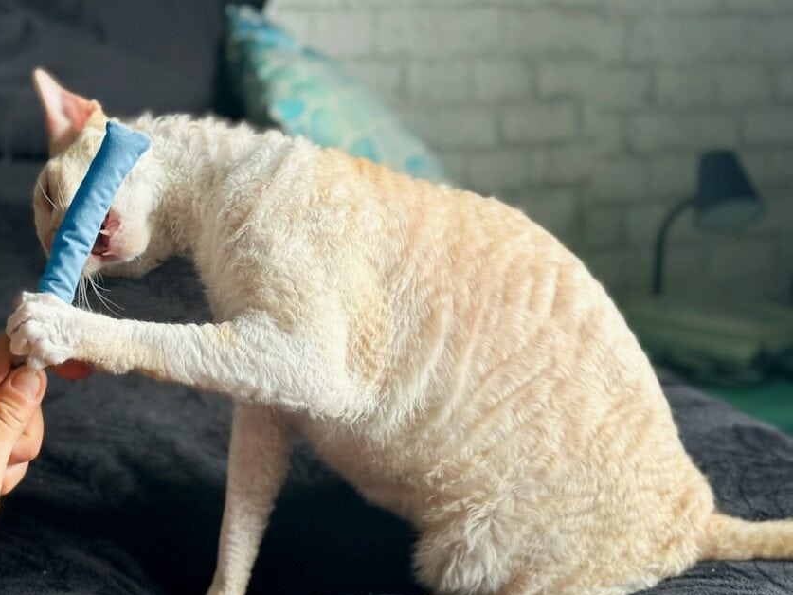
From the lens, the black desk lamp at x=712, y=203 is about 2.00 m away.
From the image, the width of the blue catnip stick toy at x=91, y=208 is estimated at 0.02 m.
From the lens, the blue catnip stick toy at x=91, y=208 is about 0.97 m away.
